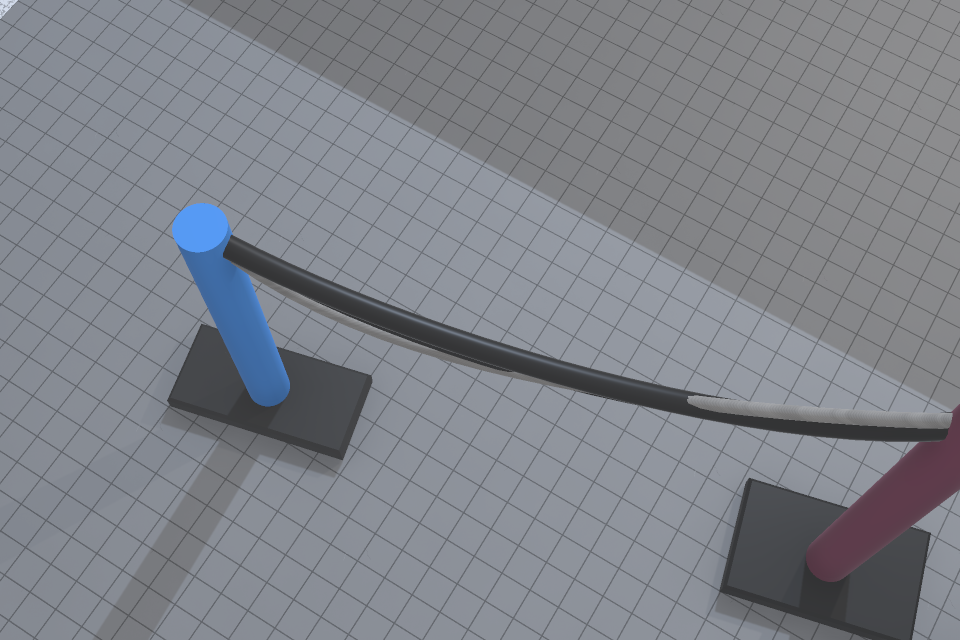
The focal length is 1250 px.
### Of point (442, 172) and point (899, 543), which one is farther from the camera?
point (442, 172)

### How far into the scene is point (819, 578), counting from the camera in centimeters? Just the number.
74.1

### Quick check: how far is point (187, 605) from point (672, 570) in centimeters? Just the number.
29.4

